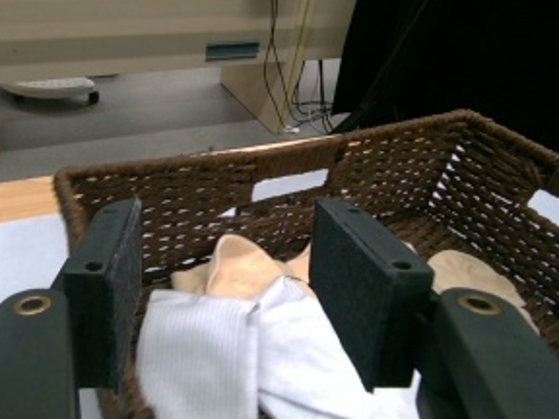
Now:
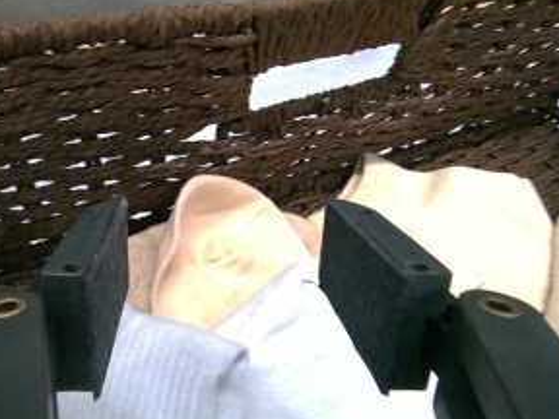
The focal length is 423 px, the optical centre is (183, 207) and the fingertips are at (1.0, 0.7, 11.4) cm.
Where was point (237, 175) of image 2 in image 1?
[246, 235]
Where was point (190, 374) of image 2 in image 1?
[234, 313]
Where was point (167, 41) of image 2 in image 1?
[217, 168]
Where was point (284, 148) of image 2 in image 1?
[270, 222]
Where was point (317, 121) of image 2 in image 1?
[287, 208]
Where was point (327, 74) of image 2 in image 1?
[291, 184]
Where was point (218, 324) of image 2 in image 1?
[244, 300]
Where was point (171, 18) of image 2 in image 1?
[220, 158]
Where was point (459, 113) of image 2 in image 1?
[369, 207]
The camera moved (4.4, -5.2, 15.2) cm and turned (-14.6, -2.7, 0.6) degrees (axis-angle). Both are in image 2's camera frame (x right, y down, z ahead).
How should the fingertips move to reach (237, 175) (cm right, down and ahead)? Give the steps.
In image 1: (246, 235)
Lens distortion: small
Without the rotation = (246, 235) rotated by (14.6, 2.7, -0.6) degrees = (268, 125)
Shift in y = 125 - 175 = -50 px
Pixels from centre = 125 - 207 = -82 px
Depth = (focal length × move down - pixels from centre × move ahead) / shift = (423 × (-5.2) - (-82) × 15.2) / (-50) = (-2199.6 - (-1246.4)) / (-50) = -953.2 / (-50) = 19.1 cm
Right of the camera = (x - centre x) × depth / focal length = (237 - 183) × 19.1 / 423 = 2.4 cm
Down from the camera = (y - centre y) × depth / focal length = (175 - 207) × 19.1 / 423 = -1.4 cm
Offset = (right, down, depth) - fingertips = (2.4, -1.4, 19.1) - (1.0, 0.7, 11.4) = (1.4, -2.1, 7.7) cm
Between the fingers? no
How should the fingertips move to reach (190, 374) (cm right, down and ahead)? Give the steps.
In image 1: (234, 313)
Lens distortion: small
Without the rotation = (234, 313) rotated by (14.6, 2.7, -0.6) degrees = (253, 203)
Shift in y = 203 - 374 = -171 px
Pixels from centre = 203 - 207 = -4 px
Depth = (focal length × move down - pixels from centre × move ahead) / shift = (423 × (-5.2) - (-4) × 15.2) / (-171) = (-2199.6 - (-60.8)) / (-171) = -2138.8 / (-171) = 12.5 cm
Right of the camera = (x - centre x) × depth / focal length = (190 - 183) × 12.5 / 423 = 0.2 cm
Down from the camera = (y - centre y) × depth / focal length = (374 - 207) × 12.5 / 423 = 4.9 cm
Offset = (right, down, depth) - fingertips = (0.2, 4.9, 12.5) - (1.0, 0.7, 11.4) = (-0.8, 4.2, 1.1) cm
Between the fingers? no
